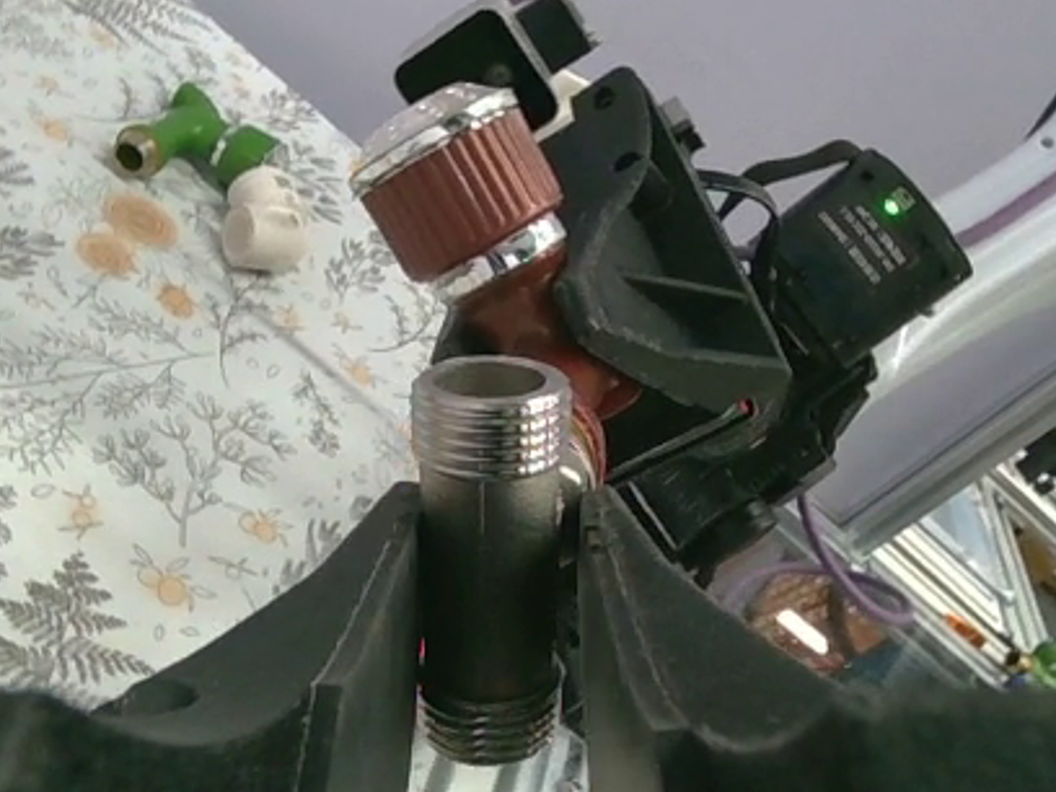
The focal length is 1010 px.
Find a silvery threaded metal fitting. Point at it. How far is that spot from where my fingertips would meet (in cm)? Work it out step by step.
Where the fingertips would meet: at (497, 506), depth ≈ 14.9 cm
Silvery threaded metal fitting: at (493, 412), depth ≈ 12.0 cm
Forward = object depth - fingertip depth = 12.0 - 14.9 = -2.9 cm
Right of the fingertips ≈ 0.0 cm
Down from the fingertips ≈ -1.5 cm
Total distance = √(forward² + right² + down²) = √((-2.9)² + 0.0² + (-1.5)²) = 3.3 cm
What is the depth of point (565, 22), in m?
0.315
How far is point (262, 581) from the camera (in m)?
0.418
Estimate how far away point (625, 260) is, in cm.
22.7
